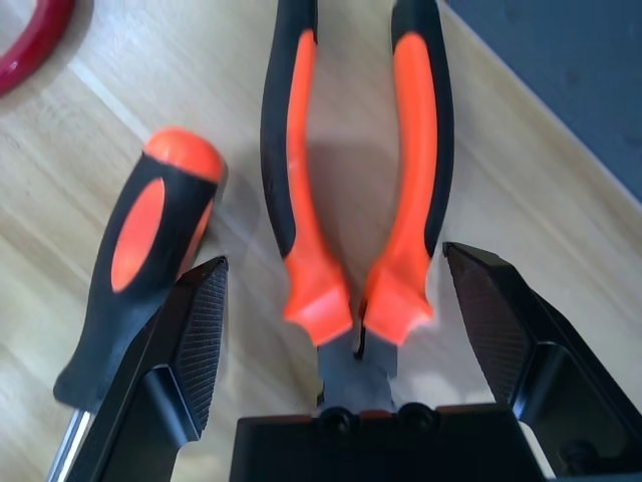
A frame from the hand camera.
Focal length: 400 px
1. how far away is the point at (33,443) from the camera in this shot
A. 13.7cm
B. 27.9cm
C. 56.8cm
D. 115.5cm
A.
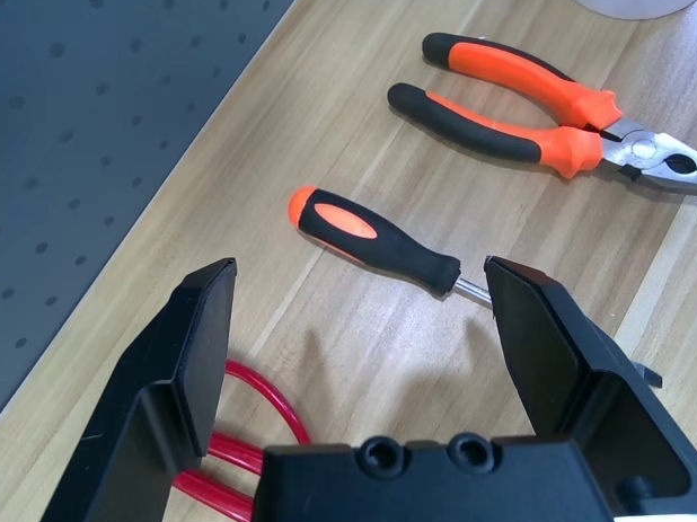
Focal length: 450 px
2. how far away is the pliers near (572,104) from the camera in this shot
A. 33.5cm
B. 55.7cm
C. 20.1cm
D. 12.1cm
C.
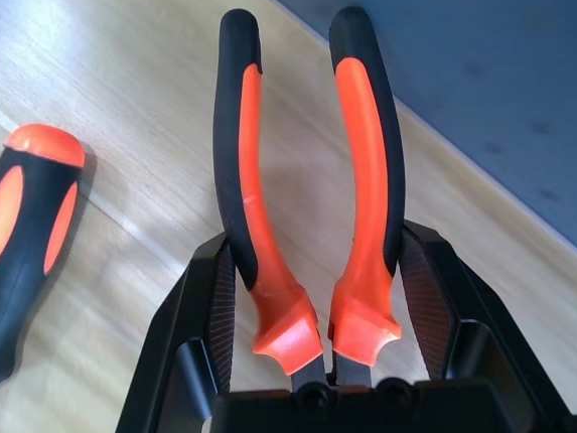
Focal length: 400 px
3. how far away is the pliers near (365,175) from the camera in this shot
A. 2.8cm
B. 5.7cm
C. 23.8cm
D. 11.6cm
D.
